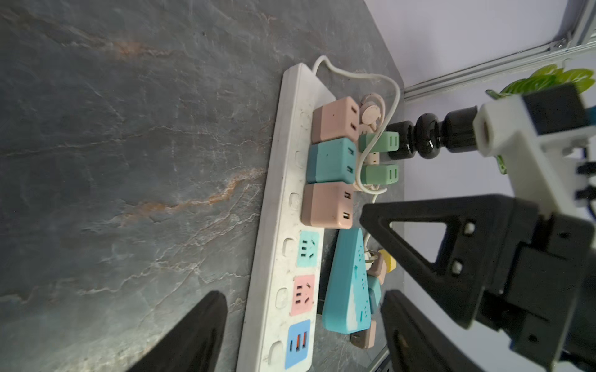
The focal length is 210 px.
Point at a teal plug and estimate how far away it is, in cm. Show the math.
Location: (332, 155)
Opposite edges: (307, 160), (355, 161)
Apparent size = √((355 - 307)² + (161 - 160)²) = 48 px
True size ≈ 4.9 cm
Distance from the camera = focal length · true size / apparent size = 210 · 4.9 / 48 = 21.4 cm
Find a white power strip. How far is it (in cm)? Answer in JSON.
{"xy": [270, 352], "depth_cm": 17.5}
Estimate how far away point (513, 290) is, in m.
0.09
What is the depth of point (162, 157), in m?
0.15
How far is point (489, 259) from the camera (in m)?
0.09
